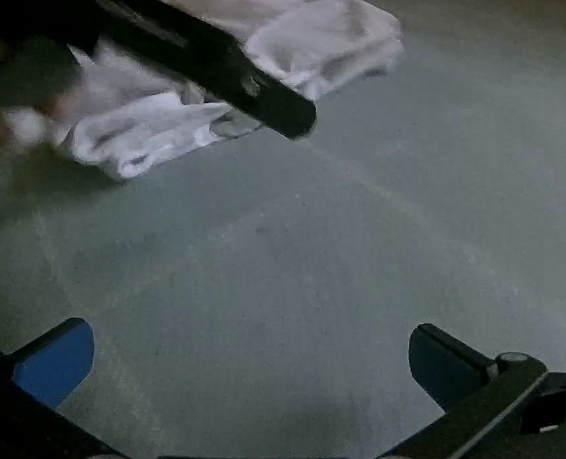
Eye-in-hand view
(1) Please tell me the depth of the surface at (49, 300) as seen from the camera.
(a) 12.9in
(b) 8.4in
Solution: (b) 8.4in
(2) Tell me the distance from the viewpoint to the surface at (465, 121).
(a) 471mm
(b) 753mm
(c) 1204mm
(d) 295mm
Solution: (d) 295mm
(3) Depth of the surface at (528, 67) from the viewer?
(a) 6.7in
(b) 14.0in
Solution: (b) 14.0in
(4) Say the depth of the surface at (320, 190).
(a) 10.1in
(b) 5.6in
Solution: (a) 10.1in
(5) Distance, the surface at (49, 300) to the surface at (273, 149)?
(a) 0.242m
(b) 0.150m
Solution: (b) 0.150m
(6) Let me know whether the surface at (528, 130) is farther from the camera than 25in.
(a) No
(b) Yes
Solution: (a) No
